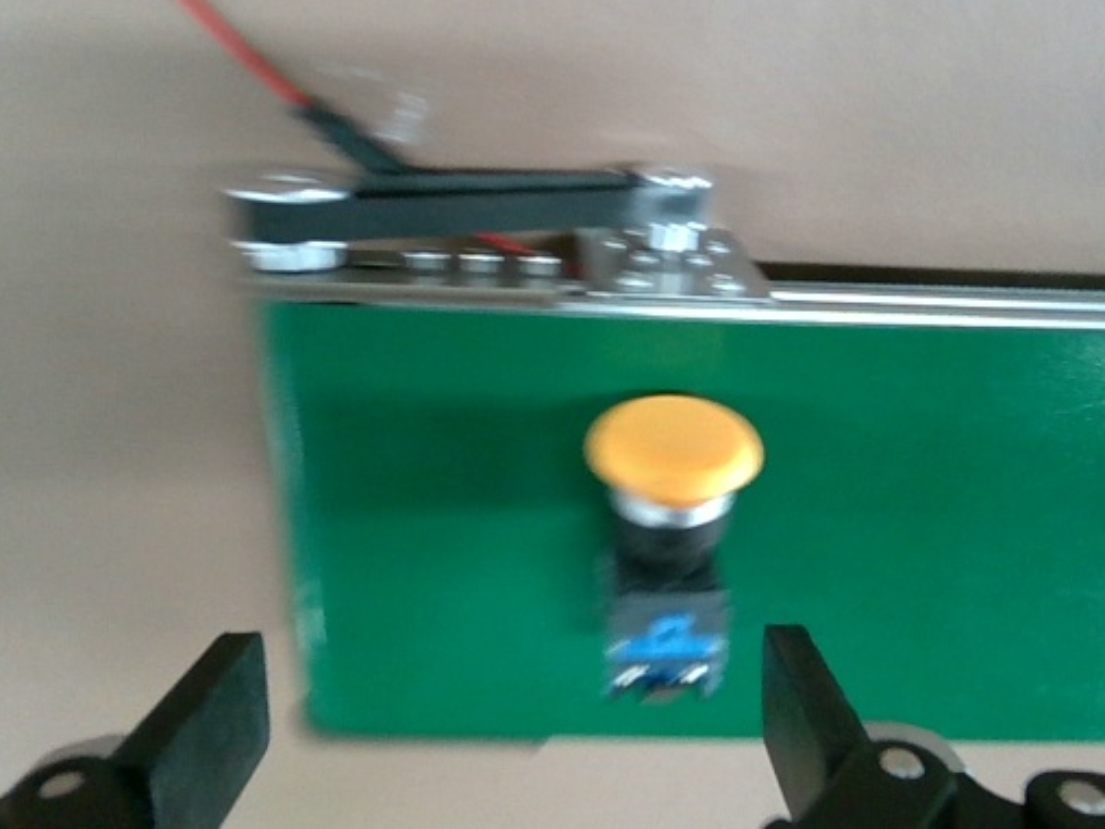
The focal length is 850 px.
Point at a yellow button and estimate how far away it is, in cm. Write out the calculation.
Location: (675, 451)
Opposite edges: (595, 423), (754, 476)
Size in the image = √((754 - 595)² + (476 - 423)²) = 168 px
Real size ≈ 4.3 cm
Depth = focal length · real size / size in the image = 850 · 4.3 / 168 = 21.8 cm
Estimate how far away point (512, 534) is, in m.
0.24
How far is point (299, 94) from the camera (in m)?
0.26
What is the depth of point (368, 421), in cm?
22.4
